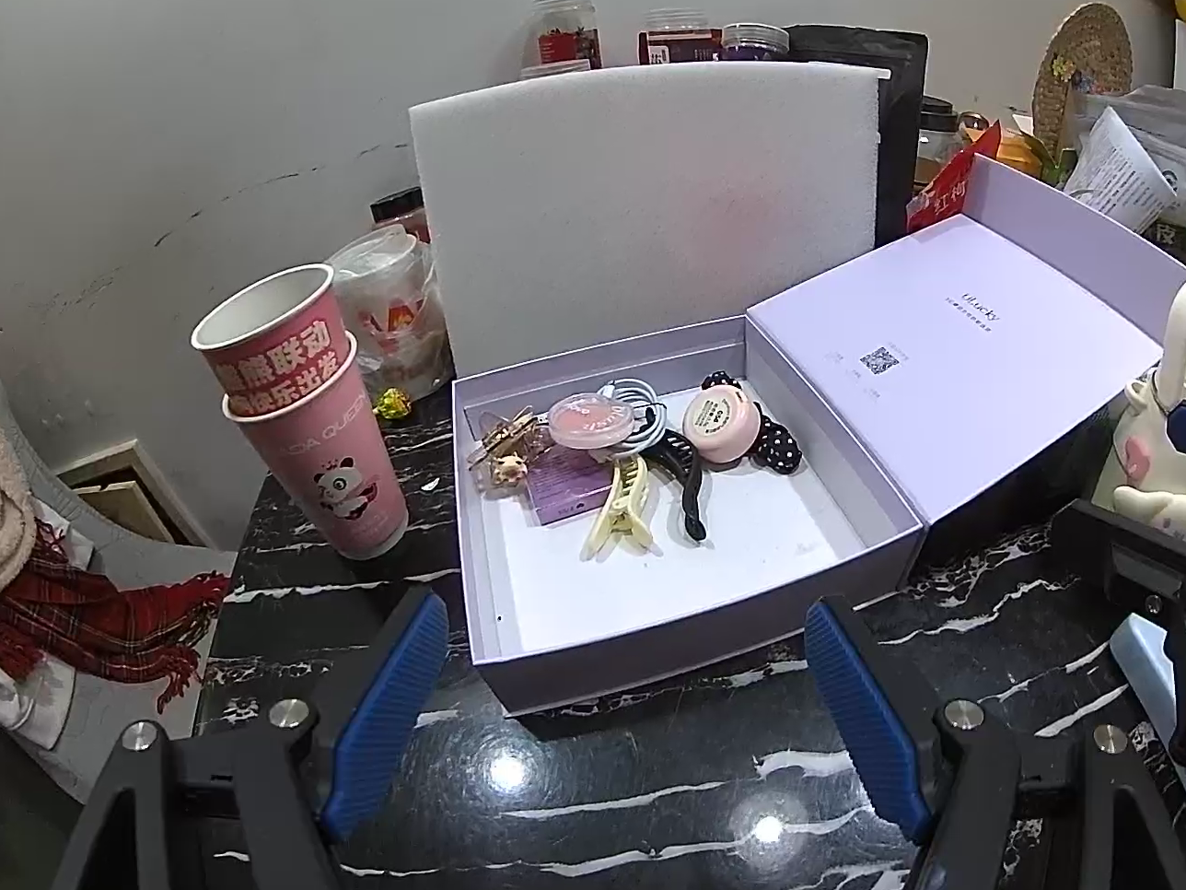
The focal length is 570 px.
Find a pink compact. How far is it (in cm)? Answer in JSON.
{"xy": [592, 415], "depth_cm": 34.6}
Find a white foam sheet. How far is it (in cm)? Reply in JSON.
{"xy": [652, 212], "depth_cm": 37.7}
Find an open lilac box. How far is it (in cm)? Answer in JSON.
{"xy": [670, 654], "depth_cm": 25.1}
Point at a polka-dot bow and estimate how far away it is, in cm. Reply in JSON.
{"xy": [776, 442], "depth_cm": 34.9}
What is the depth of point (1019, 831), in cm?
16.9
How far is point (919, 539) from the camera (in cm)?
25.1
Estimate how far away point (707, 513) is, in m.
0.34
